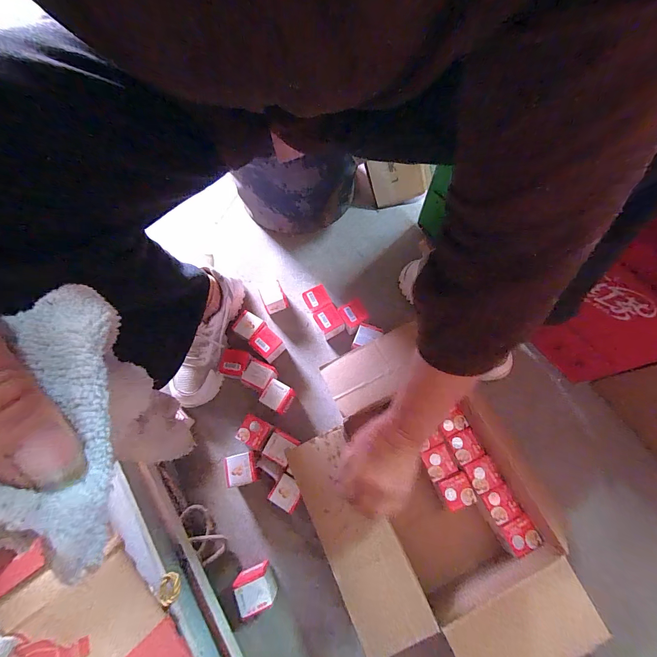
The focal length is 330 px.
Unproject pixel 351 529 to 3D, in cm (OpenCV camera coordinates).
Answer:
(2.9, 25.6, 41.9)

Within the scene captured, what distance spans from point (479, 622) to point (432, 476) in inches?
6.38

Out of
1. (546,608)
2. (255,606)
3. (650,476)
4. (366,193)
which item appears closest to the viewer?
(546,608)

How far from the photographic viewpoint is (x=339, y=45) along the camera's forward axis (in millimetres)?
310

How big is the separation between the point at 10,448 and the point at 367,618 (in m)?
0.46

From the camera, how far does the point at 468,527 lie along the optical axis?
1.611 ft

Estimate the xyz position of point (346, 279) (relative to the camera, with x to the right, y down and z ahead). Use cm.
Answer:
(3.5, -9.5, 63.9)

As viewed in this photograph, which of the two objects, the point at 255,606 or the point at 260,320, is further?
the point at 260,320

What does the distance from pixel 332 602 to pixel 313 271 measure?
53.8cm

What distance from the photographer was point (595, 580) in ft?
1.50

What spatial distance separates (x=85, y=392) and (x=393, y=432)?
0.31 meters

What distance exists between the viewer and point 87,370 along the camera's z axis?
10.1cm

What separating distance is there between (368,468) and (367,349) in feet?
0.63

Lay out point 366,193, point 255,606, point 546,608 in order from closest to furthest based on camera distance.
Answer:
point 546,608
point 255,606
point 366,193

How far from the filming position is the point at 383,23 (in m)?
0.28

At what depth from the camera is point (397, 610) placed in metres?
0.39

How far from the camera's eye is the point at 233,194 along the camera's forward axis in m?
0.71

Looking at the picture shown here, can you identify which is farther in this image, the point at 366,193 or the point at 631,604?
the point at 366,193

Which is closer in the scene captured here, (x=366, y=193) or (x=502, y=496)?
(x=502, y=496)

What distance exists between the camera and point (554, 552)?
1.316 ft

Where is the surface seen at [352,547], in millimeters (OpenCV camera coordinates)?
(30, 276, 414)

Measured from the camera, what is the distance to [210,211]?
69.3 centimetres

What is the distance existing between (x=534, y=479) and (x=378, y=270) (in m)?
0.42
